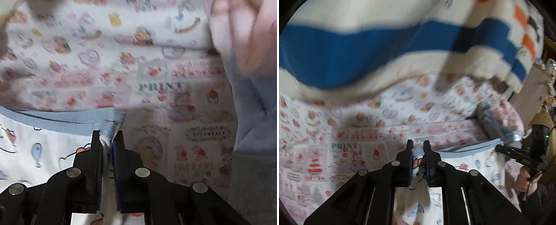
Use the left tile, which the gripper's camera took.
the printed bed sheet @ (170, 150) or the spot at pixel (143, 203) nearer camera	spot at pixel (143, 203)
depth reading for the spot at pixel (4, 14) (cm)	20.0
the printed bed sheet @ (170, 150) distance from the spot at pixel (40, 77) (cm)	24.2
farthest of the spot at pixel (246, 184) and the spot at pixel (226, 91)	spot at pixel (226, 91)
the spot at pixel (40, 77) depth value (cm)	28.1
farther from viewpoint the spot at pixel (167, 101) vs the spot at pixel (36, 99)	spot at pixel (36, 99)
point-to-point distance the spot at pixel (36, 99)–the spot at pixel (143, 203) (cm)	24.0
